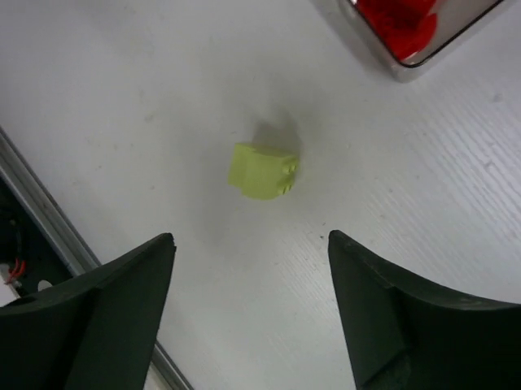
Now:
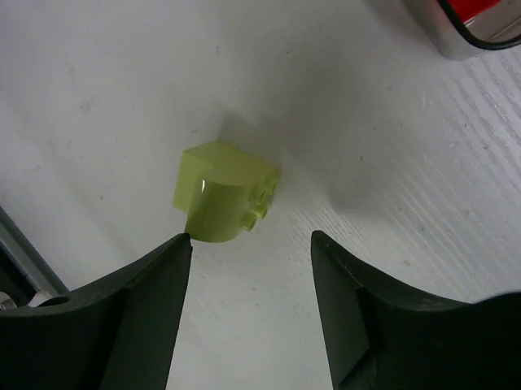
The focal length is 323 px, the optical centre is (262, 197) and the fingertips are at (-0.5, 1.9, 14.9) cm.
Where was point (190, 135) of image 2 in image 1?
[231, 135]
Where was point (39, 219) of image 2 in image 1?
[92, 211]
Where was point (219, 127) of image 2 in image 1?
[252, 129]
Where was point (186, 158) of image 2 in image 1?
[238, 148]
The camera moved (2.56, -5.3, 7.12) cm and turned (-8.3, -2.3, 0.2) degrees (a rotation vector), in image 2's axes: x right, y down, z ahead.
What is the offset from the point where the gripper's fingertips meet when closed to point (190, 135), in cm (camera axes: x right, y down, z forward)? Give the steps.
Match in image 1: (231, 135)
Lens distortion: small
With the camera's turn undone = (231, 135) rotated by (8.3, 2.3, -0.2) degrees = (243, 85)
Disparity in x = 243 - 190 = 53 px
Pixels from centre = 243 - 262 = -19 px
Depth = (focal length · move right - pixels from centre · move ahead) / disparity = (323 · 2.56 - (-19) · 7.12) / 53 = (826.88 - (-135.28)) / 53 = 962.16 / 53 = 18.2 cm
Right of the camera = (x - centre x) · depth / focal length = (190 - 262) · 18.2 / 323 = -4.1 cm
Down from the camera = (y - centre y) · depth / focal length = (135 - 197) · 18.2 / 323 = -3.5 cm
Offset = (right, down, depth) - fingertips = (-4.1, -3.5, 18.2) - (-0.5, 1.9, 14.9) = (-3.6, -5.4, 3.3) cm
Between the fingers? no
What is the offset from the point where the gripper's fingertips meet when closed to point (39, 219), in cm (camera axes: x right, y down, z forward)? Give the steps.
Match in image 1: (92, 211)
Lens distortion: small
With the camera's turn undone = (92, 211) rotated by (8.3, 2.3, -0.2) degrees = (108, 165)
Disparity in x = 108 - 39 = 69 px
Pixels from centre = 108 - 262 = -154 px
Depth = (focal length · move right - pixels from centre · move ahead) / disparity = (323 · 2.56 - (-154) · 7.12) / 69 = (826.88 - (-1096.48)) / 69 = 1923.36 / 69 = 27.9 cm
Right of the camera ≈ -19.5 cm
Down from the camera ≈ 2.0 cm
Offset = (right, down, depth) - fingertips = (-19.5, 2.0, 27.9) - (-0.5, 1.9, 14.9) = (-19.0, 0.1, 13.0) cm
Between the fingers? no
